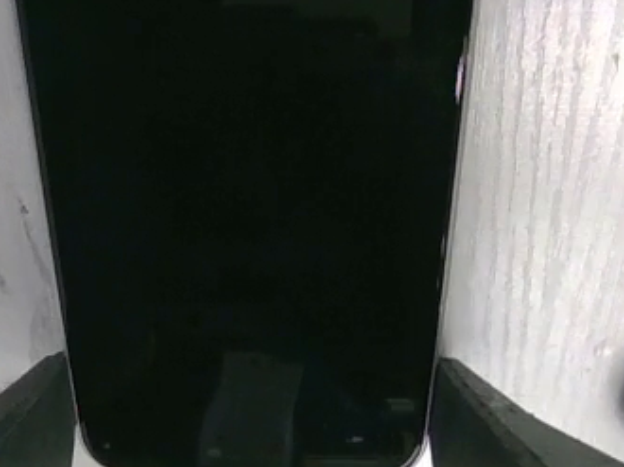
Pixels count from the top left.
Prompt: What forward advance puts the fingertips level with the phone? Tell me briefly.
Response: Approx. 1.3 cm.

